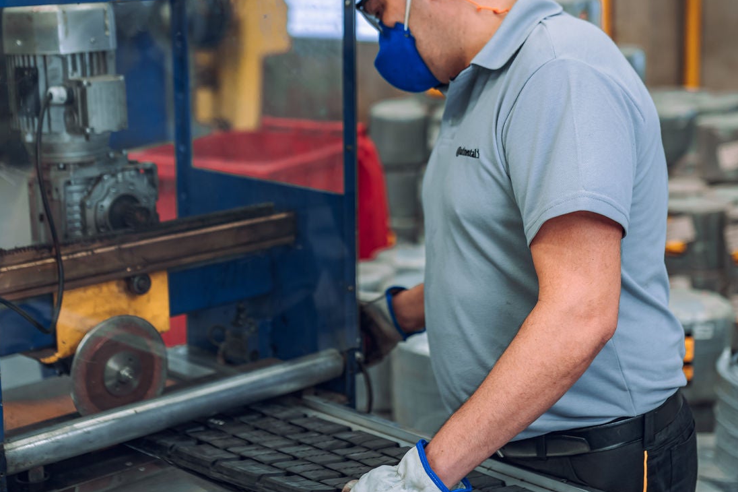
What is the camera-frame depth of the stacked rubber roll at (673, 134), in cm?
575.8
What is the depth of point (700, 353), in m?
3.924
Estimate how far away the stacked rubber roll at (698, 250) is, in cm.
490.2
